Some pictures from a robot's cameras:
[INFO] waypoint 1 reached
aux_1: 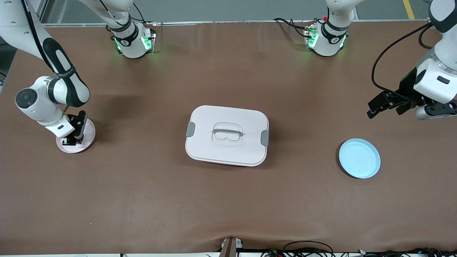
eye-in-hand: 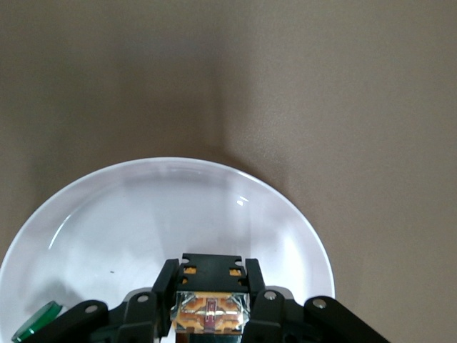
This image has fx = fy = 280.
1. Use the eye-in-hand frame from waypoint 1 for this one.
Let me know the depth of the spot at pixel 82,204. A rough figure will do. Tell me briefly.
Its depth is about 6 inches.
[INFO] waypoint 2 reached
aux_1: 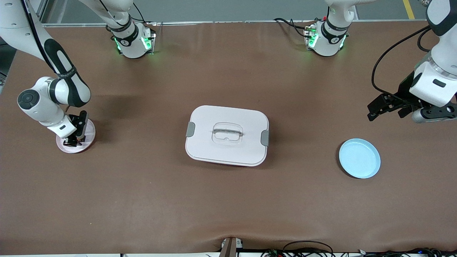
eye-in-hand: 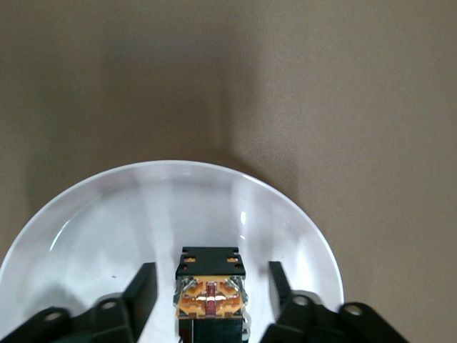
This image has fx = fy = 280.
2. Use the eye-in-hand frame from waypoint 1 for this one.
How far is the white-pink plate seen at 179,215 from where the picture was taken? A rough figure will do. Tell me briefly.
Around 6 inches.
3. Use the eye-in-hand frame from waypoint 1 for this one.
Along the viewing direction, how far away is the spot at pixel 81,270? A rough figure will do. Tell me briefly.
Looks like 6 inches.
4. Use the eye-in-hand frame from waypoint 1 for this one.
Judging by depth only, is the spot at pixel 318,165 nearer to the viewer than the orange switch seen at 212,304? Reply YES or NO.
NO
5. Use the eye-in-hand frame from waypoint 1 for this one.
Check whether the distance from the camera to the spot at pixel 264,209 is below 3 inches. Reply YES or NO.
NO
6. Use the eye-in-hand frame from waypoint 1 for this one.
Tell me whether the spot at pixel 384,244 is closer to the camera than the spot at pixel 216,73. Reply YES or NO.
NO
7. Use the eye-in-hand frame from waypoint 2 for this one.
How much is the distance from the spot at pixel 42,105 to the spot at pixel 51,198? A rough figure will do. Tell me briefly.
About 2 inches.
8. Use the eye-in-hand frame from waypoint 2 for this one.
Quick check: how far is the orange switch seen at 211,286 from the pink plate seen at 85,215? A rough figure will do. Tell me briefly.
Somewhere around 3 inches.
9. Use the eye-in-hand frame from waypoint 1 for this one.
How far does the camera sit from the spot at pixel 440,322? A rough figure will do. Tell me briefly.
8 inches, roughly.
